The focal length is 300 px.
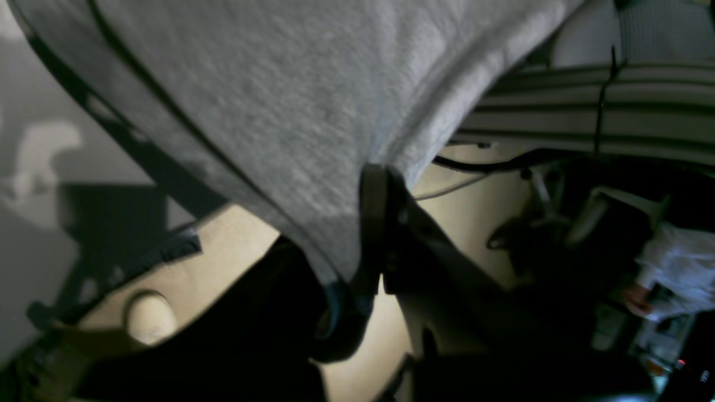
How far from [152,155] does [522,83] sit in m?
0.305

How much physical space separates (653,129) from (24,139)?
0.406m

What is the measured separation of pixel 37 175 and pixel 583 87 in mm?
373

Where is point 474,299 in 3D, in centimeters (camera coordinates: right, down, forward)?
(2.2, 1.9, 6.1)

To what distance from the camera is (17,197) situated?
14.8cm

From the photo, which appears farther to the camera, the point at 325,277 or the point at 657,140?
the point at 657,140

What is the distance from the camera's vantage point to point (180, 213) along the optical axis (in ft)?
0.633

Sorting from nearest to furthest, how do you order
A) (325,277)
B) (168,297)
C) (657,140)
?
(325,277)
(657,140)
(168,297)

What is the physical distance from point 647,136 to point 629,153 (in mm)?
17

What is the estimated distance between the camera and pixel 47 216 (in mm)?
157

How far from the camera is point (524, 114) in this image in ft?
0.952

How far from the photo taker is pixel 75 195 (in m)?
0.160

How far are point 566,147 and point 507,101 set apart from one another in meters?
0.069

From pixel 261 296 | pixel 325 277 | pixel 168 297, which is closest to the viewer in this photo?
pixel 261 296

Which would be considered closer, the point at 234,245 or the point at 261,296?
the point at 261,296

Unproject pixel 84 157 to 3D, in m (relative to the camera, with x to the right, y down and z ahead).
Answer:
(-0.146, -0.024, 0.156)

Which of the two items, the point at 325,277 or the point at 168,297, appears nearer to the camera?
the point at 325,277

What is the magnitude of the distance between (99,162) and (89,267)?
6.5 centimetres

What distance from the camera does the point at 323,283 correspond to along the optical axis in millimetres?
90

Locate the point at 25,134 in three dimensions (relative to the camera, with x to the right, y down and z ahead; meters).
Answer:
(-0.160, -0.033, 0.141)

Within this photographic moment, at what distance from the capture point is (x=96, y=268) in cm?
17.9

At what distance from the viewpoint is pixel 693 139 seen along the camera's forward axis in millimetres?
227

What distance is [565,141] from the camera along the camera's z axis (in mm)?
278
